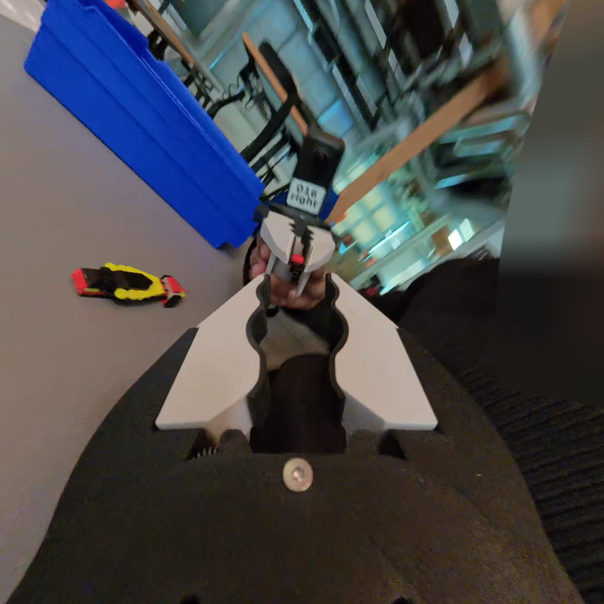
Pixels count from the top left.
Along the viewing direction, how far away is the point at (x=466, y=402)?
I'd say 6.9 cm.
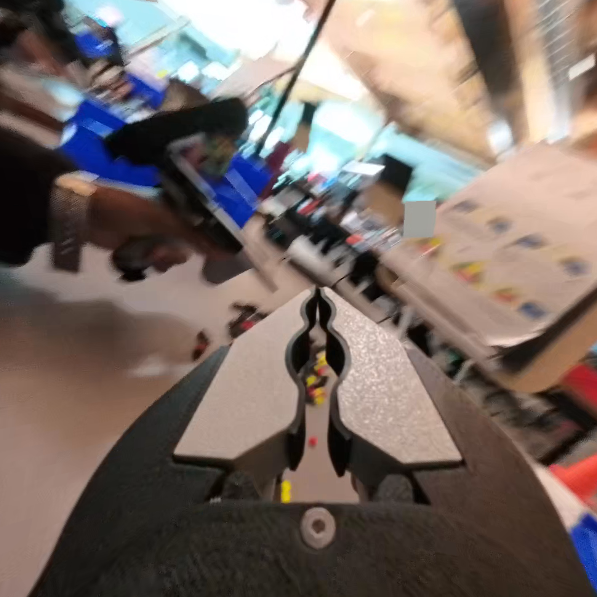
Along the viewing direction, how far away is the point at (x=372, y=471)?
I'd say 6.6 cm.
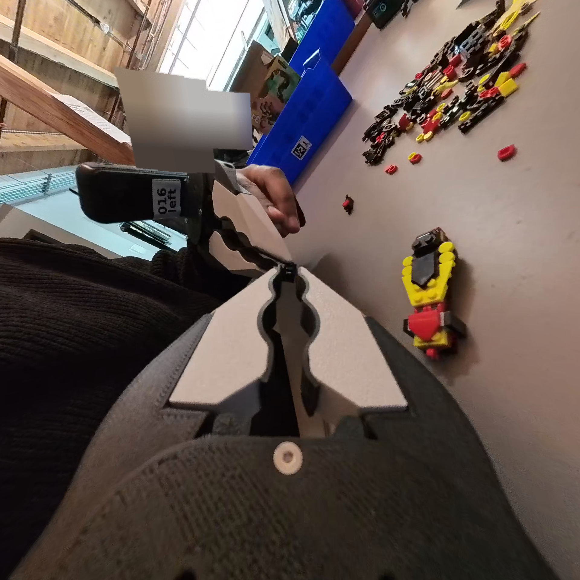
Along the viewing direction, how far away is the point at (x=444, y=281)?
I'd say 13.6 cm.
